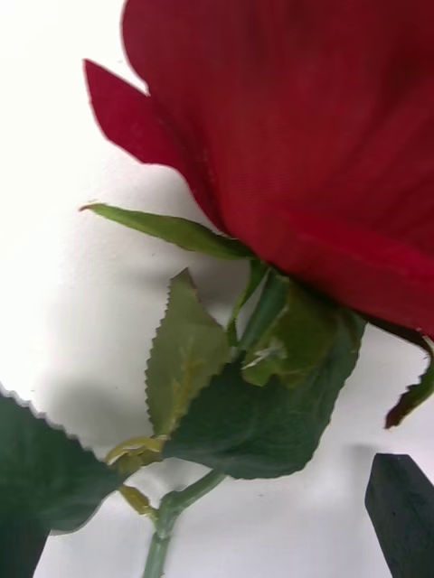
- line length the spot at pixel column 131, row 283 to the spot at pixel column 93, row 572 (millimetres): 100
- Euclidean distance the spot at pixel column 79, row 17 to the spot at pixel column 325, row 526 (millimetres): 174
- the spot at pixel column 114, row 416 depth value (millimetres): 110
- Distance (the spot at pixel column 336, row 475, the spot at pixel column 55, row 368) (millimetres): 98
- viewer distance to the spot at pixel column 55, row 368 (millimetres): 106
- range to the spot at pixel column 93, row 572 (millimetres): 119
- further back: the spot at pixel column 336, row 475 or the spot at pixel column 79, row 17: spot at pixel column 336, row 475
